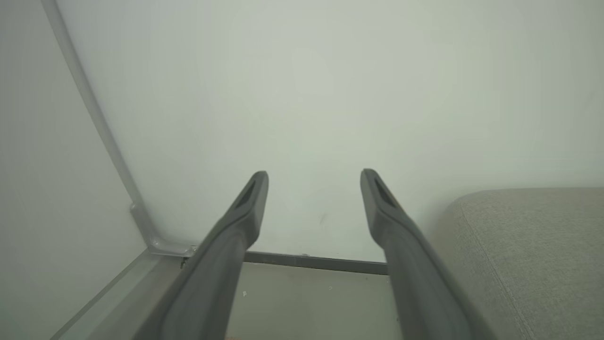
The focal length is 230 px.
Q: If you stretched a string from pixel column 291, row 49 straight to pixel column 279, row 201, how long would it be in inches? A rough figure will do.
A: About 15 in.
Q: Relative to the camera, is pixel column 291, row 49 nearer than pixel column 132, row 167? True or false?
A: True.
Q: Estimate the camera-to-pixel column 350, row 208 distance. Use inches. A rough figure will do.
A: About 23 in.
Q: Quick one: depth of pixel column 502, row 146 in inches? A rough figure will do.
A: About 17 in.
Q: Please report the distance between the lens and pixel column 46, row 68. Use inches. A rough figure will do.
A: About 20 in.
